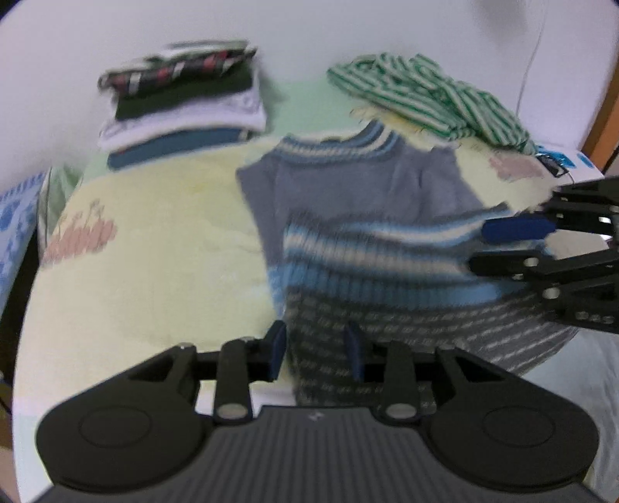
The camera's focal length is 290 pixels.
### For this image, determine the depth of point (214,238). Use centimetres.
It's roughly 26.0 cm from the lens.

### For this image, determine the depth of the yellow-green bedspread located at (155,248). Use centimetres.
It's roughly 25.1 cm from the lens.

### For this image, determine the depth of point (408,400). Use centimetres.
It's roughly 6.4 cm from the lens.

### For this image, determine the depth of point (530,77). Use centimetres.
It's roughly 56.3 cm from the lens.

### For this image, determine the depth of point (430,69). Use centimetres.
It's roughly 43.9 cm from the lens.

